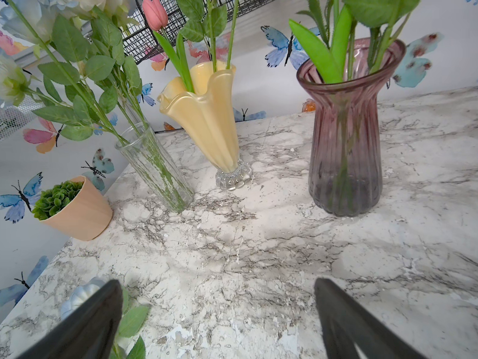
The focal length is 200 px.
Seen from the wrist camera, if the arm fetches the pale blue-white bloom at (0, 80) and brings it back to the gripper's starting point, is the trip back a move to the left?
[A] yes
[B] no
[B]
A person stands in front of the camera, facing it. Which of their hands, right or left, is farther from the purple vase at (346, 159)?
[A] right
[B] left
[A]
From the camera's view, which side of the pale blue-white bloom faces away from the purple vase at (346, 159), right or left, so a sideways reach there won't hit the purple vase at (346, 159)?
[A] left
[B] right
[A]
